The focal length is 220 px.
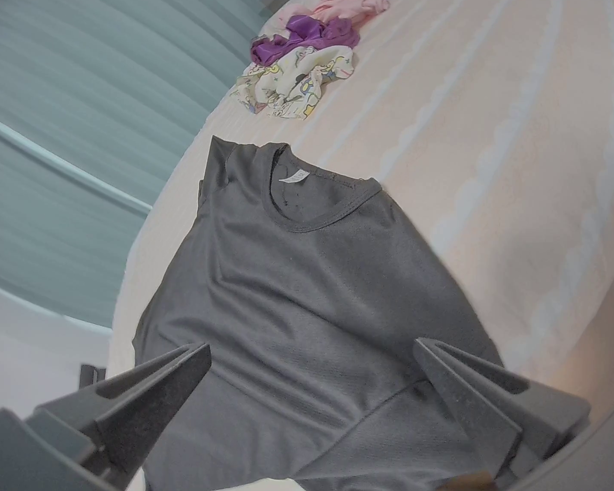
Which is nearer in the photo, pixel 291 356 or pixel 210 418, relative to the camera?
pixel 291 356

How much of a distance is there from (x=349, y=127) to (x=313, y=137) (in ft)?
0.18

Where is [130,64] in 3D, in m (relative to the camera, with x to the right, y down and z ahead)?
(-1.105, -1.107, 0.883)

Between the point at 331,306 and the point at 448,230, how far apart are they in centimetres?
9.4

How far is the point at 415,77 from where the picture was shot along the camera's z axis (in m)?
0.19

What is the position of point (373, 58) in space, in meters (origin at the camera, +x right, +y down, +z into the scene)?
(0.096, -0.266, 0.249)

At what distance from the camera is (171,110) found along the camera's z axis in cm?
118.6

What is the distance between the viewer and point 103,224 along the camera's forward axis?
1.33 meters

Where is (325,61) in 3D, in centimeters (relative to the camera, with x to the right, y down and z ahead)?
(2.8, -27.6, 27.1)

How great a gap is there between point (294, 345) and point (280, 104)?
1.339ft

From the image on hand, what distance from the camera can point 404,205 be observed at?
154 mm

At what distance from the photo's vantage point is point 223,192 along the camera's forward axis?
365 mm

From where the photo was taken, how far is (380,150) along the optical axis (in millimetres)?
187

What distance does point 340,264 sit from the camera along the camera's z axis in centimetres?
16.5

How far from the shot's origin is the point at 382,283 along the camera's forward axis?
0.459 ft

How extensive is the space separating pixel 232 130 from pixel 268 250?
478mm

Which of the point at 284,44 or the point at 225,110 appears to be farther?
the point at 225,110

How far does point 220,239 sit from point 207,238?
0.174 feet

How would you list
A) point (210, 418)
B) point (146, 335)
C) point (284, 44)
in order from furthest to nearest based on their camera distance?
point (146, 335), point (284, 44), point (210, 418)

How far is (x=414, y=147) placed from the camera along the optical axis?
16.4 cm

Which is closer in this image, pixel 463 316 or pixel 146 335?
pixel 463 316

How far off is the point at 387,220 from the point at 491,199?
0.07 m

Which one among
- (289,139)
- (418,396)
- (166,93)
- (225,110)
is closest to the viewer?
(418,396)
